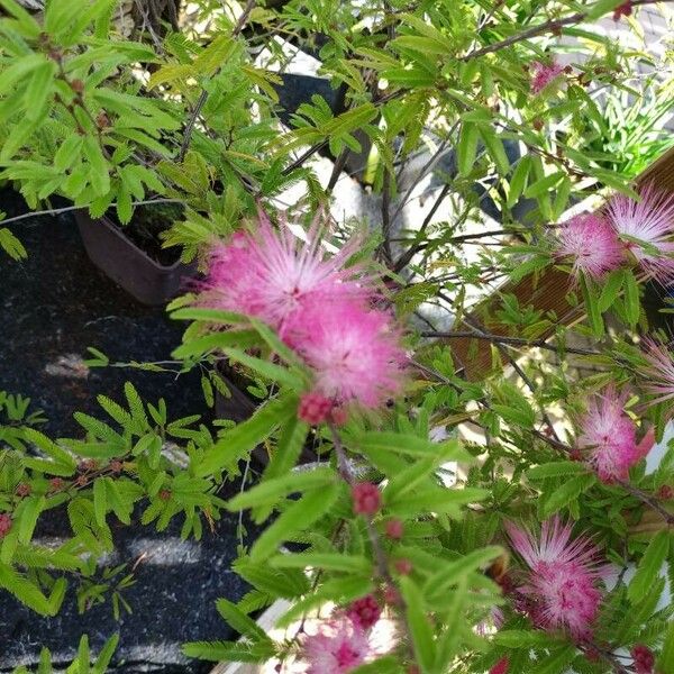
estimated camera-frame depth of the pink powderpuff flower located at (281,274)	16 in
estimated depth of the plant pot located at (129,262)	34 in
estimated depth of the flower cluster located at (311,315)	15 in
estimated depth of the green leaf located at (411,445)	15 in
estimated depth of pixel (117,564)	31 in
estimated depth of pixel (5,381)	32 in
